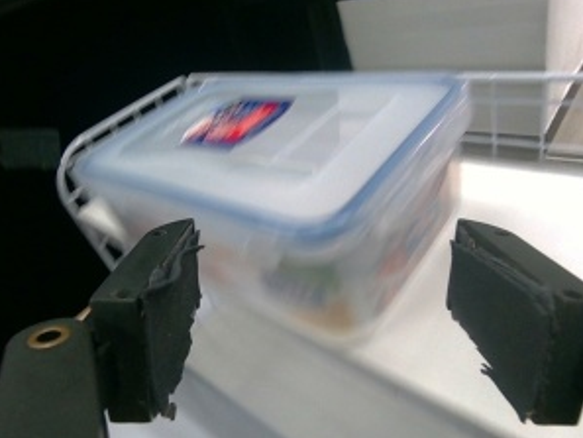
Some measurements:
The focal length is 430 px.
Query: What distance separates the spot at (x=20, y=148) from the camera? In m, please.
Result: Looks like 0.275 metres.
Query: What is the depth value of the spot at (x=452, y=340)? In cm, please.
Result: Looks like 37.4 centimetres.
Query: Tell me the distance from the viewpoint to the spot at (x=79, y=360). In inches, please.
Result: Roughly 2.5 inches from the viewpoint.
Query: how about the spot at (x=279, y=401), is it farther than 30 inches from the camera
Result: no
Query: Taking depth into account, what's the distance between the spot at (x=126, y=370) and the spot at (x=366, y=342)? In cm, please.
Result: About 34.6 centimetres.
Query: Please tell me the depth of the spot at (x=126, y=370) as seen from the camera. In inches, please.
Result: 3.0 inches.
